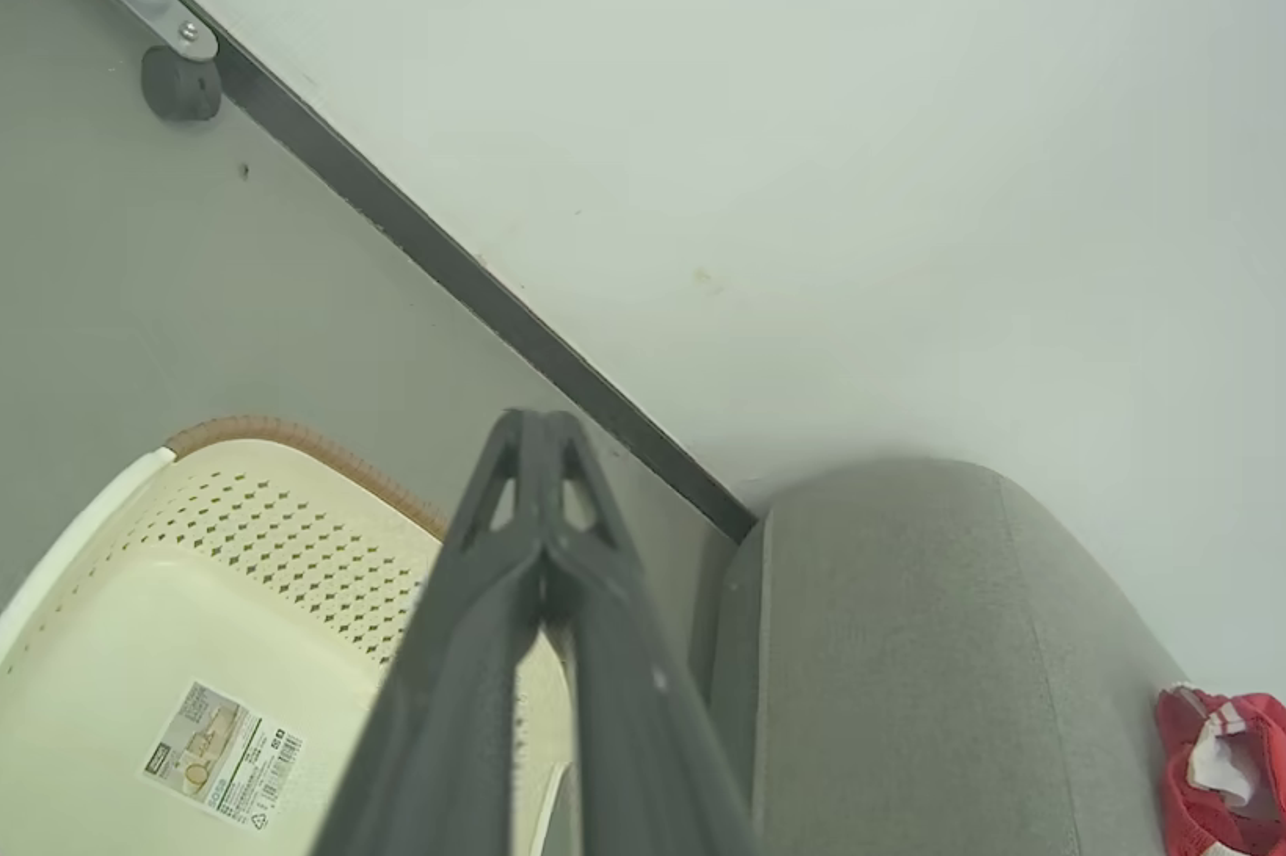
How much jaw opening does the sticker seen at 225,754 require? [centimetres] around 8.3 centimetres
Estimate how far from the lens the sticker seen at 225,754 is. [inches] around 18.5 inches
